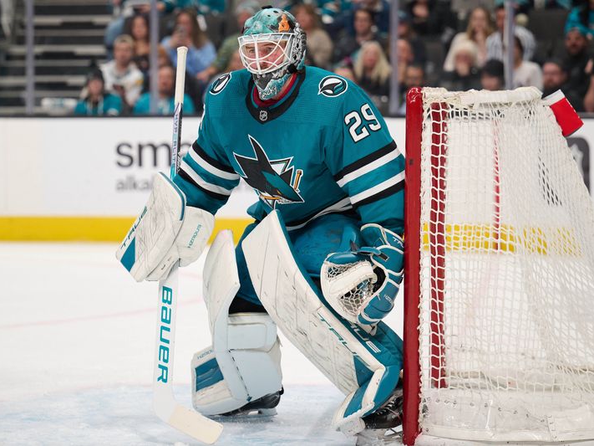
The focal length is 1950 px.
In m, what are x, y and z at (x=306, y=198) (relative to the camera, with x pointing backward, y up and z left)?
(-4.39, 0.05, -0.02)

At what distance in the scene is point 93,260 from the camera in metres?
10.8

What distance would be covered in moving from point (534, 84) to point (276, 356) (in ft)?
24.7

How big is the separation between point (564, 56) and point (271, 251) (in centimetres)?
806

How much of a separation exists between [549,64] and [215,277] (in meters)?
7.77

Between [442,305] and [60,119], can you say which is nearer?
[442,305]

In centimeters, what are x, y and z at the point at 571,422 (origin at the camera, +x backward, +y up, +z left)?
(-399, -41, -56)

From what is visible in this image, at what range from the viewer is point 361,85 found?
1216 centimetres

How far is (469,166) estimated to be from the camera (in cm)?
421

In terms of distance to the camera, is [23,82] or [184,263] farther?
[23,82]

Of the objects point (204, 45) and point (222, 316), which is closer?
point (222, 316)

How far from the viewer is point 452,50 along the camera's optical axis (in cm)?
1232

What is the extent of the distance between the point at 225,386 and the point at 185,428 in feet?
1.39

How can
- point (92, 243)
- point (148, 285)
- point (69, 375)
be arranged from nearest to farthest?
point (69, 375)
point (148, 285)
point (92, 243)

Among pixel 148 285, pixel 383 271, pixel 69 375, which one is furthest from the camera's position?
pixel 148 285

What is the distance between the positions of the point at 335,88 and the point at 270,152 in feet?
0.70

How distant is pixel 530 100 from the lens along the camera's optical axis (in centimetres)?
410

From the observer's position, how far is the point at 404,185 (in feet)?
13.4

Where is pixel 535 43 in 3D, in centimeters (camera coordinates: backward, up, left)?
(-1195, 110, -146)

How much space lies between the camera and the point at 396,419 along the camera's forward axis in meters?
4.22

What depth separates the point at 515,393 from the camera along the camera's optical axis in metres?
4.16

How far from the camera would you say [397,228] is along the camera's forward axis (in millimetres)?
4081

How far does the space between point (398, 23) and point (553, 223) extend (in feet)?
25.4
